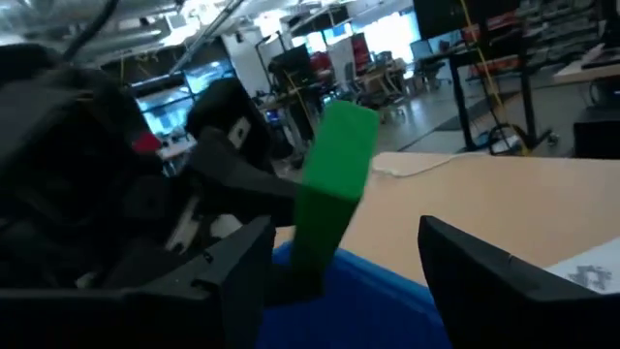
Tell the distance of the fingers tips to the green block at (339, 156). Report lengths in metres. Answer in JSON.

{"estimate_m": 0.035}

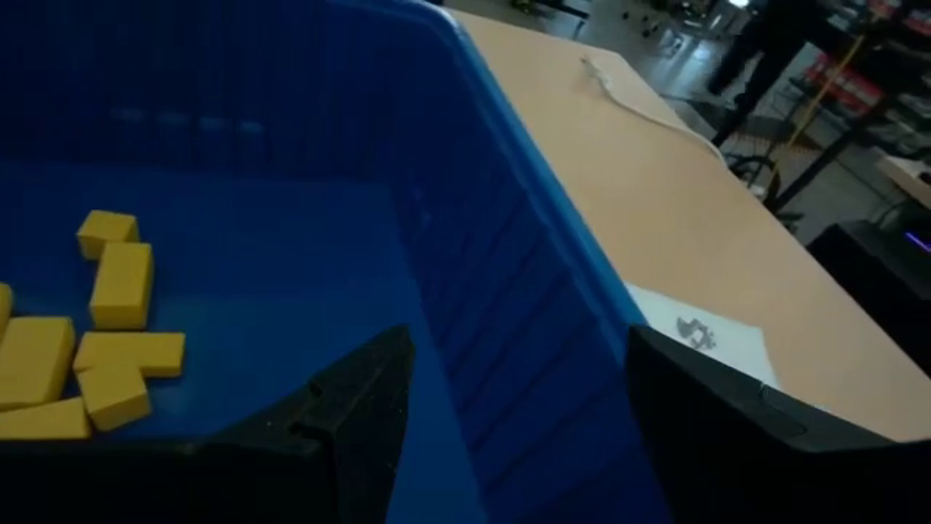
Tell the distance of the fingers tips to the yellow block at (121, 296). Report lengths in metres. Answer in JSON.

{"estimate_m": 0.344}

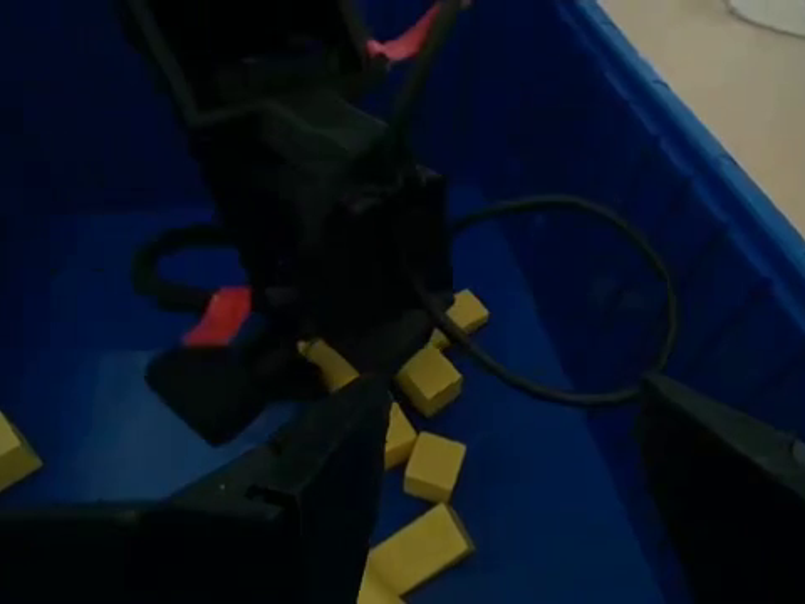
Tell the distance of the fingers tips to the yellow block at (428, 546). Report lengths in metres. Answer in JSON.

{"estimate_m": 0.231}

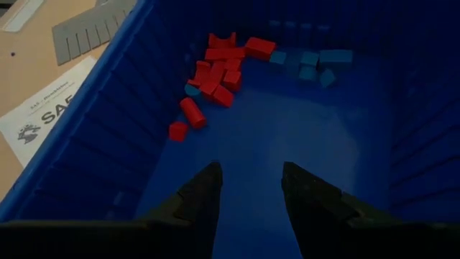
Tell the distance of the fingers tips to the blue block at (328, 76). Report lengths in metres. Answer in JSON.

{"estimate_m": 0.399}

